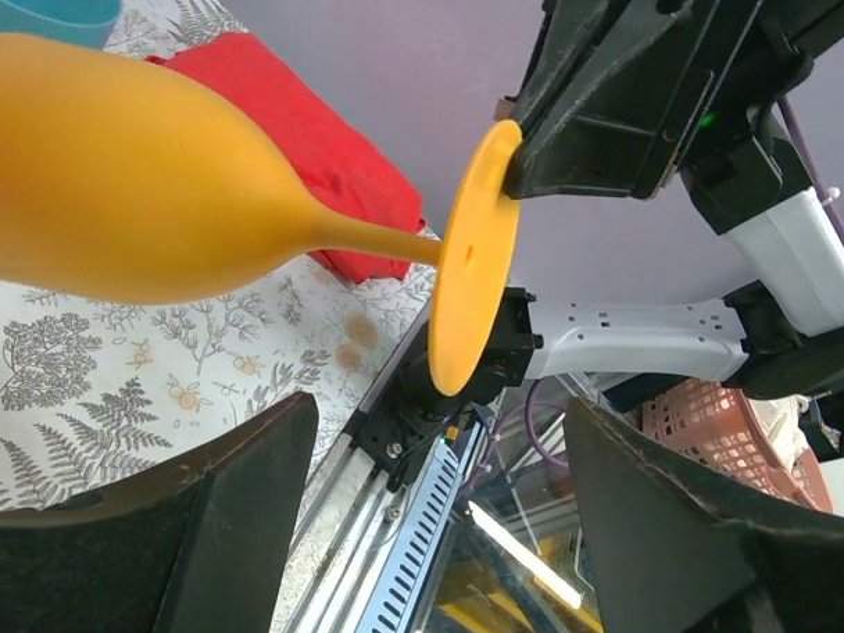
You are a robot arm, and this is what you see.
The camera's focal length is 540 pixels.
Would you say the claw sits to the right of the blue bowl at (x=63, y=27)? Return a boolean.
Answer: true
Along the image's horizontal axis, which side of the floral cloth at (x=113, y=389) do the jaws fall on?
Answer: right
Toward the floral cloth at (x=113, y=389), does the blue bowl at (x=63, y=27) need to move up or down in the image?
Answer: down
